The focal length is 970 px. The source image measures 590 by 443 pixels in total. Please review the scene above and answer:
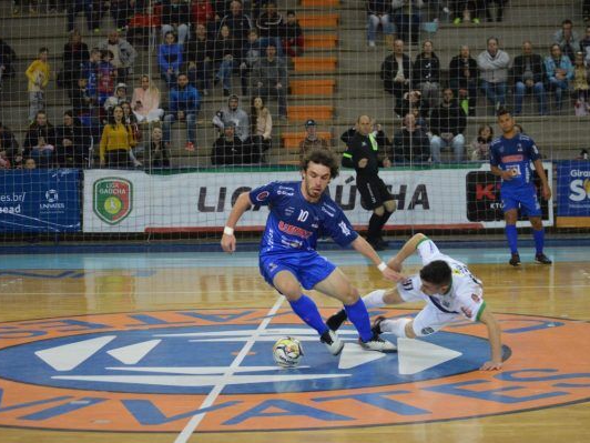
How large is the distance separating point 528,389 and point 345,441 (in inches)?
70.6

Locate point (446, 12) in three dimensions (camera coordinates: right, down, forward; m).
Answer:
(3.52, -4.85, 22.50)

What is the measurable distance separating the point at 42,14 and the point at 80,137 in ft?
16.2

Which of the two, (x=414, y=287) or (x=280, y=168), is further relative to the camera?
(x=280, y=168)

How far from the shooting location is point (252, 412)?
239 inches

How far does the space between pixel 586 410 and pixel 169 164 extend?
47.3 ft

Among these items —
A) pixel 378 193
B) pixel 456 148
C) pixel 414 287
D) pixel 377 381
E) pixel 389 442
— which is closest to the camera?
pixel 389 442

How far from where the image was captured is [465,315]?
757 cm

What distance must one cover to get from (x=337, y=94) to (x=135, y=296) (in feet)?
35.6

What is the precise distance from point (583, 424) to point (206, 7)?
17682 mm

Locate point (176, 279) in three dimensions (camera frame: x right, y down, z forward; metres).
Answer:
(-1.69, 0.83, 13.88)

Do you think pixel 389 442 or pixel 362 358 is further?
pixel 362 358

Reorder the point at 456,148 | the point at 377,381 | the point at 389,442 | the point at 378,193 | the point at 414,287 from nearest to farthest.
the point at 389,442
the point at 377,381
the point at 414,287
the point at 378,193
the point at 456,148

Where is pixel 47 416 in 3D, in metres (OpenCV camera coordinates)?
(-1.54, 1.21, 6.02)

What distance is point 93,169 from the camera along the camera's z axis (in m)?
18.5

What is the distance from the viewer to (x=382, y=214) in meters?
16.5

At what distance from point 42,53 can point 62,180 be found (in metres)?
4.40

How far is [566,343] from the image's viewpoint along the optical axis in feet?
27.3

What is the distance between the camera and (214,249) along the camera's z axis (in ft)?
60.3

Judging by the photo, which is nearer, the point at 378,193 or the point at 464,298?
the point at 464,298

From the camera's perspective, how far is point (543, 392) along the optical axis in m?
6.51

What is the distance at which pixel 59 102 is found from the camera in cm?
2189

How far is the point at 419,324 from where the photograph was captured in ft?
26.0
